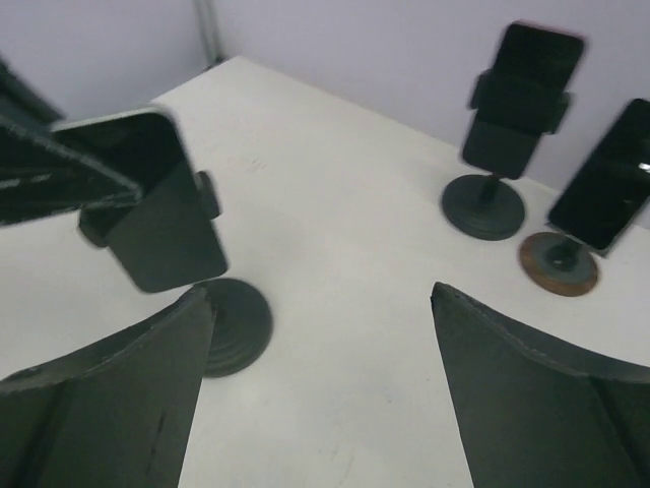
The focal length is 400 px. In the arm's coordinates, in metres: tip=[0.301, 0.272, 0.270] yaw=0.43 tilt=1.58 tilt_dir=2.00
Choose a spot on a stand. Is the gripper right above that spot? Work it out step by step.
Stand: pixel (556, 261)
Spot straight below the gripper: (321, 457)
Error right in the picture ≈ 0.279 m
Error up in the picture ≈ 0.210 m
Picture right, in the arm's axes = (cos(yaw), sin(yaw)) = (cos(0.43), sin(0.43)) = (0.909, 0.417)
Picture up, in the arm's axes = (-sin(yaw), cos(yaw)) = (-0.417, 0.909)
Move = error right × picture right + error up × picture up = 0.279 × (0.909, 0.417) + 0.210 × (-0.417, 0.909) = (0.166, 0.307) m
New position = tip + move = (0.301, 0.272) + (0.166, 0.307) = (0.467, 0.579) m
Distance to move = √(0.166² + 0.307²) = 0.349 m
Lined up (within 0.02 m)? 0.349 ≥ 0.02, so no
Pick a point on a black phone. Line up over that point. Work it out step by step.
Black phone: pixel (607, 192)
Spot straight below the gripper: (321, 457)
Error right in the picture ≈ 0.291 m
Error up in the picture ≈ 0.221 m
Picture right, in the arm's axes = (cos(yaw), sin(yaw)) = (cos(0.43), sin(0.43)) = (0.909, 0.417)
Picture up, in the arm's axes = (-sin(yaw), cos(yaw)) = (-0.417, 0.909)
Move = error right × picture right + error up × picture up = 0.291 × (0.909, 0.417) + 0.221 × (-0.417, 0.909) = (0.172, 0.322) m
New position = tip + move = (0.301, 0.272) + (0.172, 0.322) = (0.473, 0.594) m
Distance to move = √(0.172² + 0.322²) = 0.365 m
Lined up before the move (within 0.02 m)? 0.365 ≥ 0.02, so no
